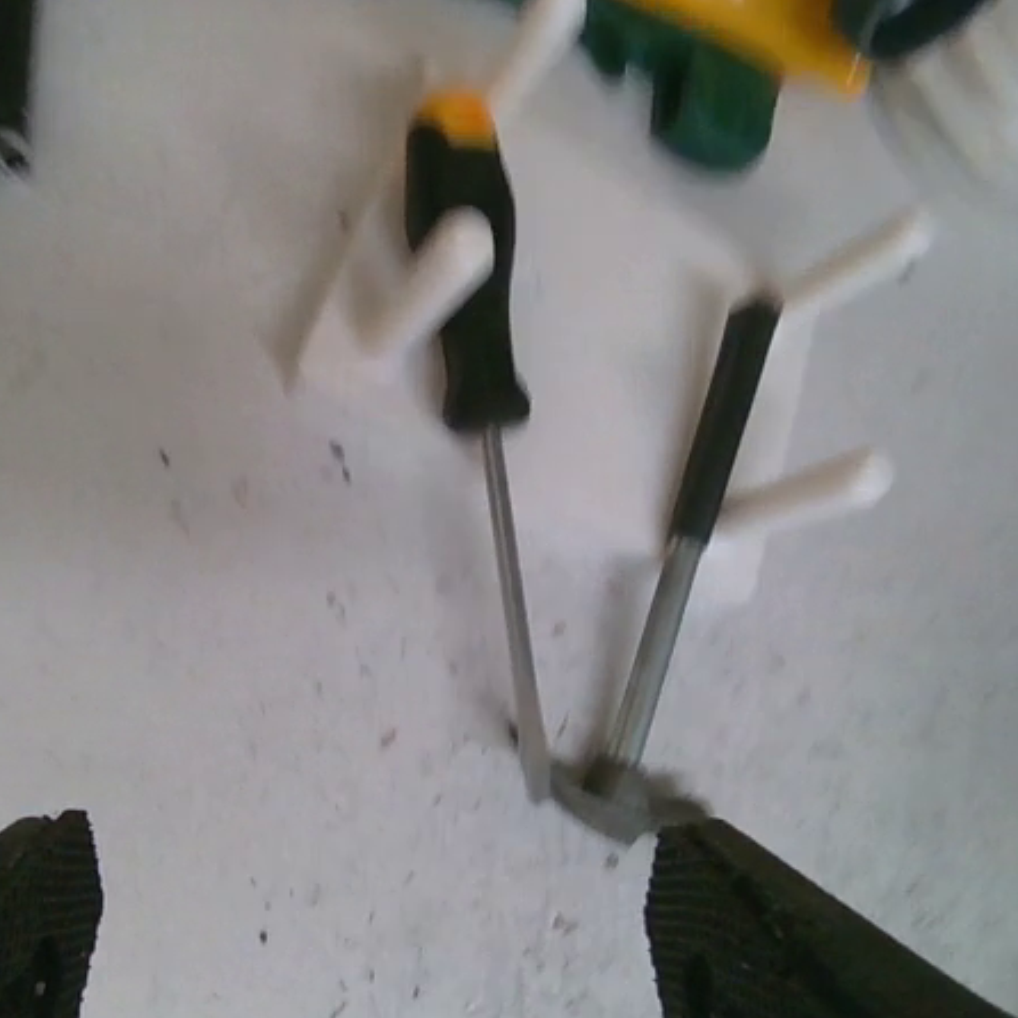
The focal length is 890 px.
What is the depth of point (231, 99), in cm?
26.5
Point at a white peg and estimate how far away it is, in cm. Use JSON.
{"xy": [852, 482], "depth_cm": 22.5}
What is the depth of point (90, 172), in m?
0.246
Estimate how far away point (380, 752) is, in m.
0.243
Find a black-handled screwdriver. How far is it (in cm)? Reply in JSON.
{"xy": [450, 167], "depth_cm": 24.7}
